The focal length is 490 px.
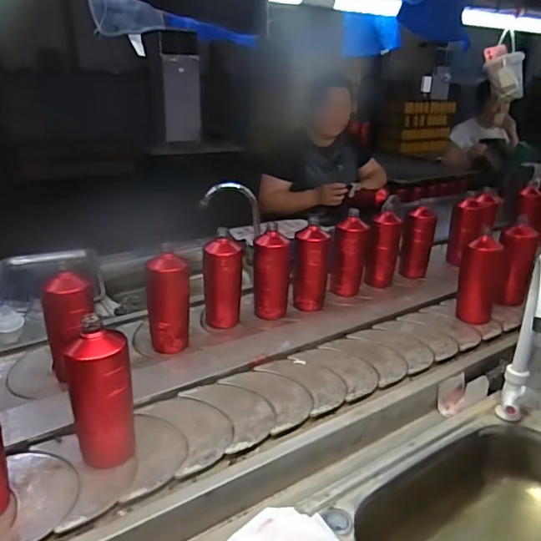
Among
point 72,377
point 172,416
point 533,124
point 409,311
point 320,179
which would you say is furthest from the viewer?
point 533,124

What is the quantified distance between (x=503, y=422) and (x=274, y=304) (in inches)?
19.89

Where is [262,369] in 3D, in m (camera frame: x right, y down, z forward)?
(-0.015, 0.183, 0.908)

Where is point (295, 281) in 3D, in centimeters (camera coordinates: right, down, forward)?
(5.8, 2.6, 112.7)

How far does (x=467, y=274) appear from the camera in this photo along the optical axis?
1090 mm

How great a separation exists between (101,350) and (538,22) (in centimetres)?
173.5

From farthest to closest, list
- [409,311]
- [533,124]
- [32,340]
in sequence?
1. [533,124]
2. [409,311]
3. [32,340]

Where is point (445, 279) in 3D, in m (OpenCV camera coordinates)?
(0.479, 0.024, 1.343)

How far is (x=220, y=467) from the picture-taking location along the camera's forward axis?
0.691 metres

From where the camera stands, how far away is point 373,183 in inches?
85.15

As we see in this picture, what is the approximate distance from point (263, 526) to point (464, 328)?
67.6cm

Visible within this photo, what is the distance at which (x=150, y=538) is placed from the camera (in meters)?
0.608

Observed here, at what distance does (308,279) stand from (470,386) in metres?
0.409

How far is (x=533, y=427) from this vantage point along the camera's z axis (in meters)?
0.802

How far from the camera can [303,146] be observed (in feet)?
6.630

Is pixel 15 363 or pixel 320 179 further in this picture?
pixel 320 179

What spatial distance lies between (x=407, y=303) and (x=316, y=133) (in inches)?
40.19

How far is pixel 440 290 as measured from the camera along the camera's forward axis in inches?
49.74

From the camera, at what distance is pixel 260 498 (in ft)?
2.300

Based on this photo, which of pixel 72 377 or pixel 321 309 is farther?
pixel 321 309

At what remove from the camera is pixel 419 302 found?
1189 millimetres

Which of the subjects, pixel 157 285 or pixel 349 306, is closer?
pixel 157 285

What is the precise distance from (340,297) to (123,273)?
2.084 feet
